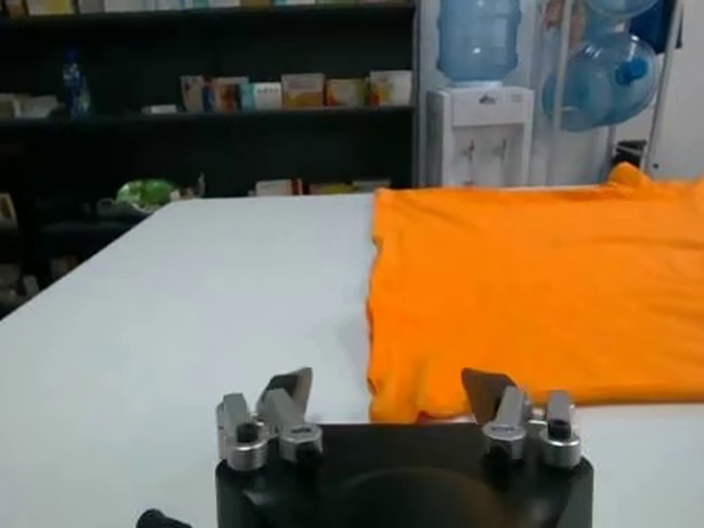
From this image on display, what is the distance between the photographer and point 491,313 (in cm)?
32.1

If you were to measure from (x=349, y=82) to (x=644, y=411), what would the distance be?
166.9 cm

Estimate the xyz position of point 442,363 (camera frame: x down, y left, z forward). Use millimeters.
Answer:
(57, -52, 269)

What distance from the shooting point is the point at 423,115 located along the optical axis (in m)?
1.72

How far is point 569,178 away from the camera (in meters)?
1.95

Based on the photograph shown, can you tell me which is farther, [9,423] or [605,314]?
[605,314]

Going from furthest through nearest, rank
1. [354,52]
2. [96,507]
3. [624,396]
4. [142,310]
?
[354,52]
[142,310]
[624,396]
[96,507]

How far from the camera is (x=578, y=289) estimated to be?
351 mm

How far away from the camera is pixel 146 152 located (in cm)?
187.1

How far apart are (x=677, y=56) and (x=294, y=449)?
222.2 centimetres

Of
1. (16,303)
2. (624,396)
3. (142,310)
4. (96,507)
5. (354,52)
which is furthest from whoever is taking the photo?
(16,303)

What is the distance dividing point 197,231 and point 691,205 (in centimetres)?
56.2

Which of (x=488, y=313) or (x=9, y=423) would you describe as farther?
(x=488, y=313)

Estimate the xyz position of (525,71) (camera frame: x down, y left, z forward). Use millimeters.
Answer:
(-734, -662, 1773)

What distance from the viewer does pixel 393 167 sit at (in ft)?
6.17

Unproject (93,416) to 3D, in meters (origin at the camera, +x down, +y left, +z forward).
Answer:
(0.079, 0.134, 0.246)

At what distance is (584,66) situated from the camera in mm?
1492

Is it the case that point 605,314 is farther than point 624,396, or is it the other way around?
point 605,314

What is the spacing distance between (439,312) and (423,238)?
0.15 m

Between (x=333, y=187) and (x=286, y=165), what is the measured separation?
0.21m

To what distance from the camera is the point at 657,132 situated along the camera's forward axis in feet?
5.08

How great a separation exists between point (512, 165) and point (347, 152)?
0.64 metres

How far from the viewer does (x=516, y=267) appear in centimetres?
39.5
